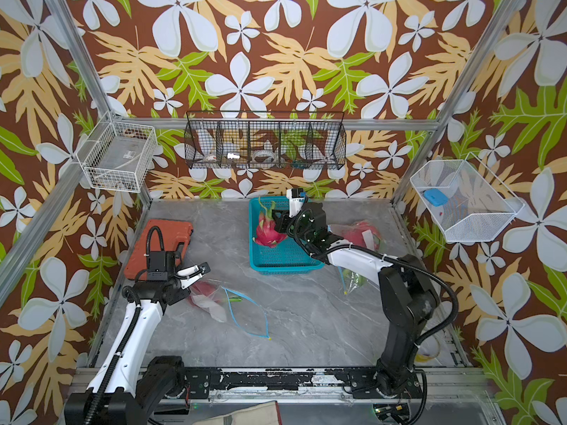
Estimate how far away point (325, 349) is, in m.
0.822
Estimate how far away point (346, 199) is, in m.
1.264
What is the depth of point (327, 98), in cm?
88.1
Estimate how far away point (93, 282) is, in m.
0.873
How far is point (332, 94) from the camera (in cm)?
87.1
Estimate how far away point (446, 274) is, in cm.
92.6
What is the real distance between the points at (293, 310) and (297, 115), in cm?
69.5
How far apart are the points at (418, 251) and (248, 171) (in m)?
0.800
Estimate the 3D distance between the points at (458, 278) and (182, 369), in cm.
91.5
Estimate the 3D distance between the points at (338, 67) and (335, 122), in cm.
17.1
